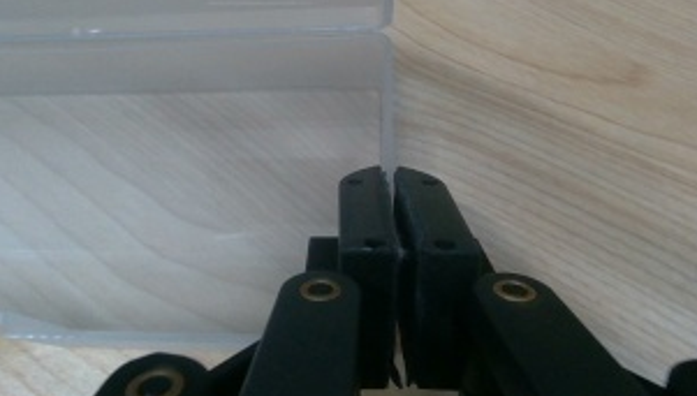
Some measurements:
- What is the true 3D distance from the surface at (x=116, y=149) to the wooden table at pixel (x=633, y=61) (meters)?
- Looks like 0.139 m.
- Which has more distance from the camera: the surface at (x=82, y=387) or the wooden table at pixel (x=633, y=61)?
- The wooden table at pixel (x=633, y=61), by depth.
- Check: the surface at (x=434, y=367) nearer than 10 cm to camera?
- Yes.
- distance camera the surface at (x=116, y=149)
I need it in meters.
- Around 0.131 m.
